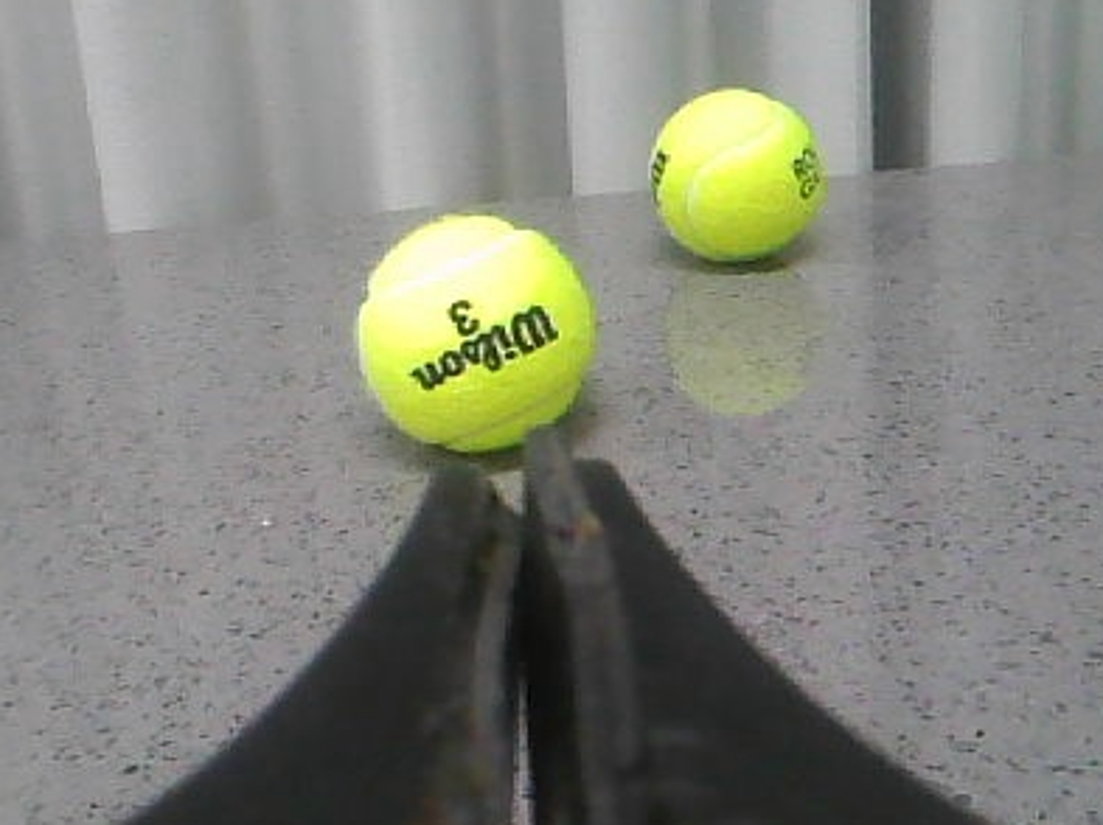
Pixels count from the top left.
Jaw opening for the Wilson ball?
=> 7 cm.
please estimate depth for the Wilson ball
=> 37 cm.
